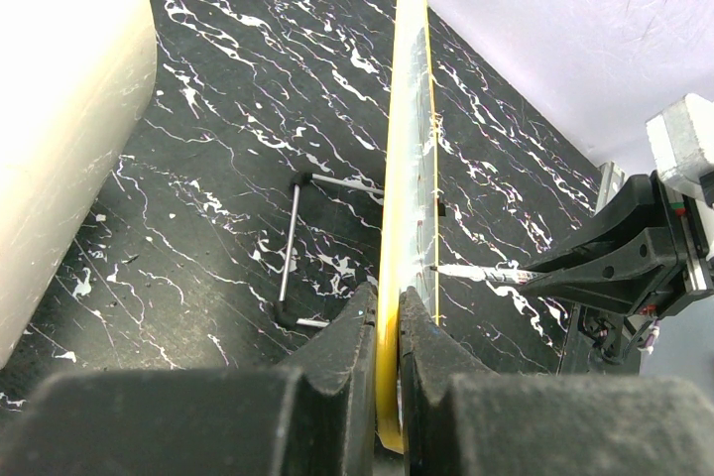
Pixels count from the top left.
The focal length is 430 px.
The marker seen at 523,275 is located 21 cm from the end effector's fingertips.
